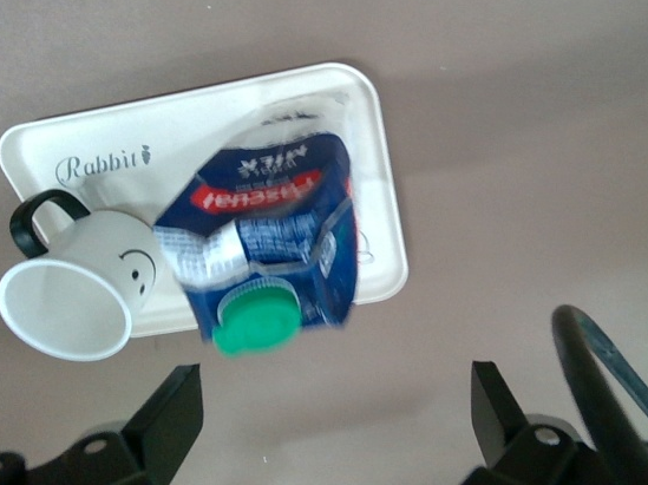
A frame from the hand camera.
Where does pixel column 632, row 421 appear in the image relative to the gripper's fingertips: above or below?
Below.
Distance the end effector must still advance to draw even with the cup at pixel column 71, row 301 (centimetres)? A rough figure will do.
20 cm.
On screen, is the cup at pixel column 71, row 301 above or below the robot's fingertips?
Above.
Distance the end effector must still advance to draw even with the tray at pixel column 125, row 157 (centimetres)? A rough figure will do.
22 cm.
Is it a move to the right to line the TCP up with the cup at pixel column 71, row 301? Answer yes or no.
No.
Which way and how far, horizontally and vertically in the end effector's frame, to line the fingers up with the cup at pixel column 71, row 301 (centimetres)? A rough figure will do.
Left 23 cm / down 4 cm.
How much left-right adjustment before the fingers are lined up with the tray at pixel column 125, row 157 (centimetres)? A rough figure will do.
Left 18 cm.
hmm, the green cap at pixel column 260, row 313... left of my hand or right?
Left.
